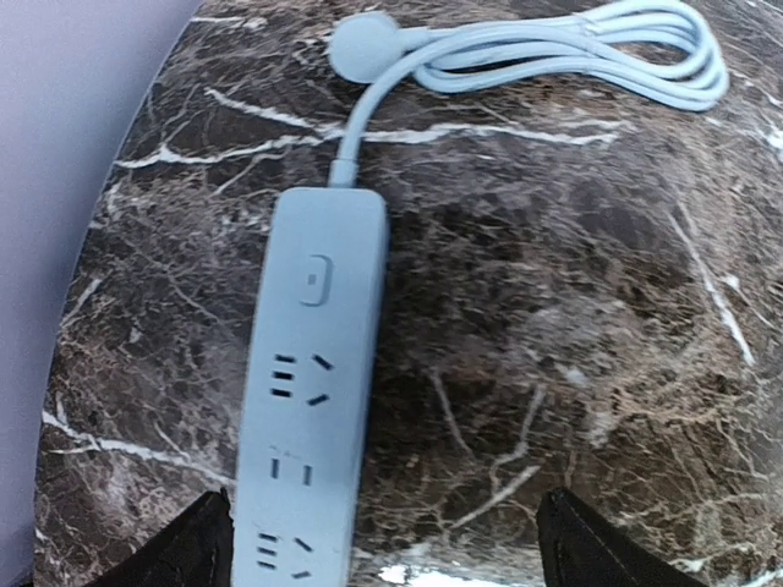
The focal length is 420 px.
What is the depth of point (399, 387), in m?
0.169
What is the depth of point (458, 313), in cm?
17.1
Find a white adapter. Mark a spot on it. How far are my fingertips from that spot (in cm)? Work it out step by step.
Where the fingertips would meet: at (391, 517), depth ≈ 9.2 cm
White adapter: at (322, 281), depth ≈ 15.2 cm
Ahead = object depth − fingertip depth = 15.2 − 9.2 = 6.0 cm
Right of the fingertips ≈ -2.4 cm
Down from the fingertips ≈ -5.9 cm
Total distance = √(ahead² + right² + down²) = √(6.0² + (-2.4)² + (-5.9)²) = 8.8 cm
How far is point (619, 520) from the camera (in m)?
0.144
